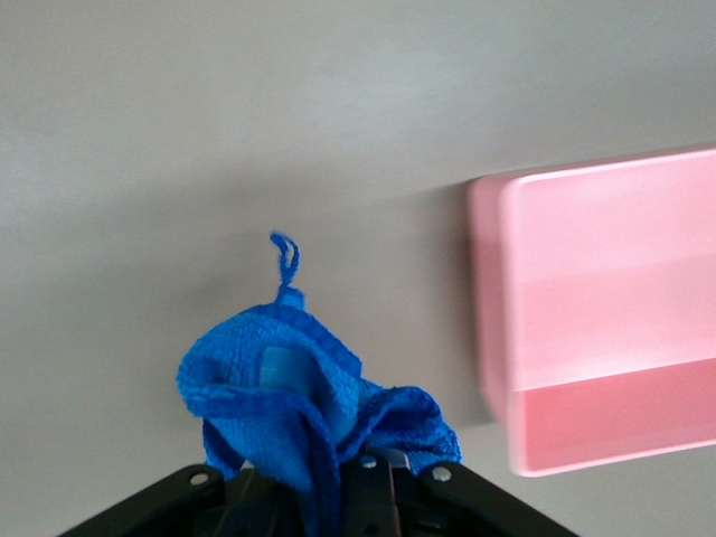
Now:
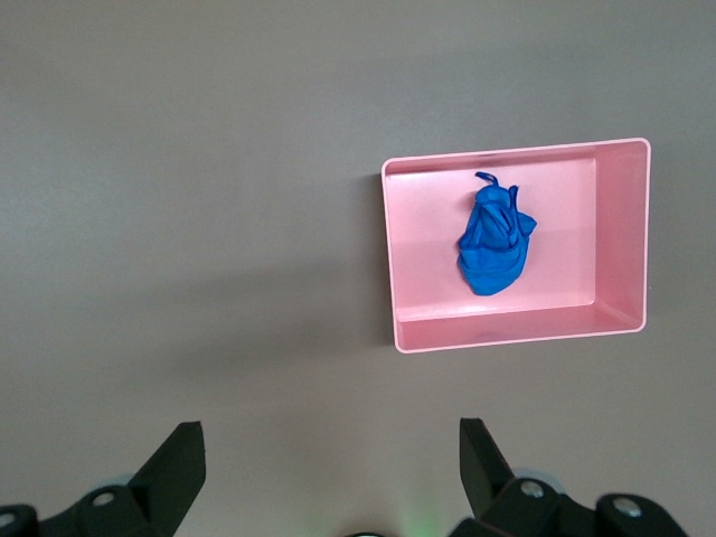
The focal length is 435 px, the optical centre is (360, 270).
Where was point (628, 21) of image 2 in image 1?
out of view
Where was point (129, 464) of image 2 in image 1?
out of view
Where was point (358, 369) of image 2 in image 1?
hidden
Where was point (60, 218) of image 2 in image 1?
out of view
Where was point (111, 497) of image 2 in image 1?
on the gripper
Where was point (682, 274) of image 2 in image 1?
out of view
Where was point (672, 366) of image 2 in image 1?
out of view
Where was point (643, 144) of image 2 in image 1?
out of view
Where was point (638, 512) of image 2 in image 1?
on the gripper
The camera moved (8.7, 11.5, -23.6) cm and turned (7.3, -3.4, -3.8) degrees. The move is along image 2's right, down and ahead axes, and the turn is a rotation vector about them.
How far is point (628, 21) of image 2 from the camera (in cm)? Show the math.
Same point in image 1: out of view, so can't triangulate
Estimated depth ≈ 57.5 cm
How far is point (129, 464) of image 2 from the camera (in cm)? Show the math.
Same point in image 1: out of view, so can't triangulate
Estimated depth ≈ 68.6 cm
